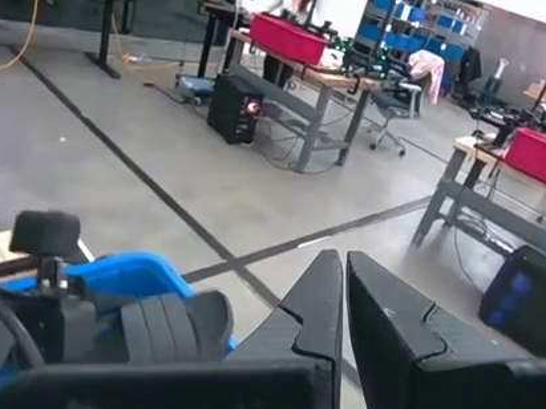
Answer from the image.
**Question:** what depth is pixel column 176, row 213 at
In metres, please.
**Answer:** From the lens, pixel column 176, row 213 is about 2.762 m away.

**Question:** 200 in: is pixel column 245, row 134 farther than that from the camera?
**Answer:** no

